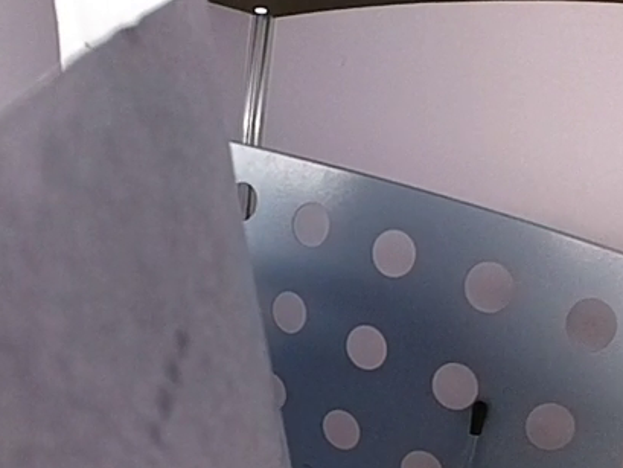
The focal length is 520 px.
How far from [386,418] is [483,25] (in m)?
0.600

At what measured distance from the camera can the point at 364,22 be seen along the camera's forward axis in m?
0.778

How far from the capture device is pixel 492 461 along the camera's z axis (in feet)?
0.584

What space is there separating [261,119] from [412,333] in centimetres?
81.0

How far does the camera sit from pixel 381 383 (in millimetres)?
204

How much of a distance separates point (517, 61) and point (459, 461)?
1.855ft

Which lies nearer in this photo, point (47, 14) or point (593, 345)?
point (593, 345)

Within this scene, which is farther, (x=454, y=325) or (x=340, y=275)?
(x=340, y=275)

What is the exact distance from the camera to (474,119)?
65.8 centimetres

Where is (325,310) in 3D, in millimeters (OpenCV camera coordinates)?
(6, 32, 217)

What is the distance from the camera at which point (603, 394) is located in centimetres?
15.6

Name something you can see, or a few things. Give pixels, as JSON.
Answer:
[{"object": "page", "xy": [46, 355]}]

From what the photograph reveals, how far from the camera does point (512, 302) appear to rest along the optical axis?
0.175 m

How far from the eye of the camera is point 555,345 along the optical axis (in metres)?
0.165

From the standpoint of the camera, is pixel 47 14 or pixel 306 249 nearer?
pixel 306 249

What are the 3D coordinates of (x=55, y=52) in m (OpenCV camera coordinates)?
(-0.367, -0.267, 0.655)

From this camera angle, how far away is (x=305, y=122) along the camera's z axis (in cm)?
87.6

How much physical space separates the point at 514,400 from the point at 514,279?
45 millimetres
